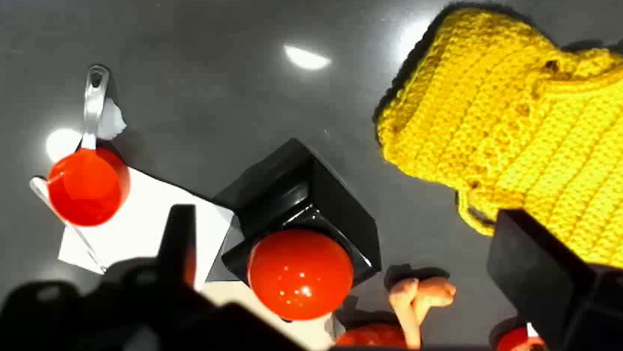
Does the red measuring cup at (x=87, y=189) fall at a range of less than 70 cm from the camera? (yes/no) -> Yes.
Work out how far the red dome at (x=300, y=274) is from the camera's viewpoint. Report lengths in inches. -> About 17.1 in.
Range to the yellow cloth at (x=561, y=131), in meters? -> About 0.447 m.
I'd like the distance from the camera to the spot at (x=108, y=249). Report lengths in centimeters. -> About 56.8 cm.
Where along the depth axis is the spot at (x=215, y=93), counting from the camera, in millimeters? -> About 482 mm.
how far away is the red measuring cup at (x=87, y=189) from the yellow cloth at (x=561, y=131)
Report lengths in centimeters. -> About 40.8 cm.
